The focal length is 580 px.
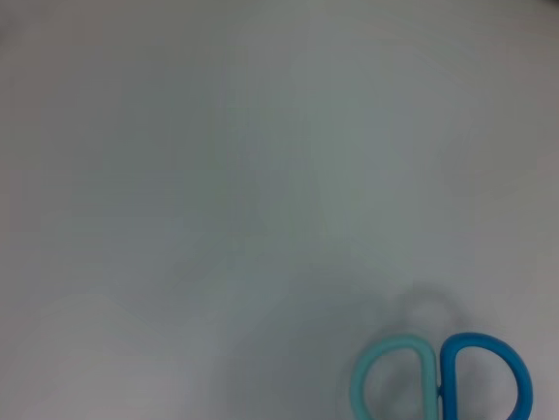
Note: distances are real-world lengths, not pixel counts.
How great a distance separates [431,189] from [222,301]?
83mm

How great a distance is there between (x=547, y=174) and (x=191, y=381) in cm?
14.3

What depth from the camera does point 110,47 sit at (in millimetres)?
218

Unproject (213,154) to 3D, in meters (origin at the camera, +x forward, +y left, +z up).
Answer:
(0.212, 0.024, 0.020)

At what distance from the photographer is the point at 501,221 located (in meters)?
0.204

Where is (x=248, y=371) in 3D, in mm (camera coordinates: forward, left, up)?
(200, 11, -55)

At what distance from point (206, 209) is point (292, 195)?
3.1 centimetres

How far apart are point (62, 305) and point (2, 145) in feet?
0.202

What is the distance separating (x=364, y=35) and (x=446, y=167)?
0.186 feet

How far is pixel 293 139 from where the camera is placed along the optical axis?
21.2cm

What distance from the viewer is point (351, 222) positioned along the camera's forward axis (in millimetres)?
206

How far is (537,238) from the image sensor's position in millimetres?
203

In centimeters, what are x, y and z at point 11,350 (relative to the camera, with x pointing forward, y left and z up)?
(20.4, 9.1, -4.8)

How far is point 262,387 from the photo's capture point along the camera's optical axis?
199 mm

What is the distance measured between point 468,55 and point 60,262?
6.41 inches

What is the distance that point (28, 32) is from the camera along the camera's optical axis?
220 mm

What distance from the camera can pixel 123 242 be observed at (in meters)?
0.208

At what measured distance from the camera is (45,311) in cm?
20.6

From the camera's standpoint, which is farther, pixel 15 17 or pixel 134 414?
pixel 15 17
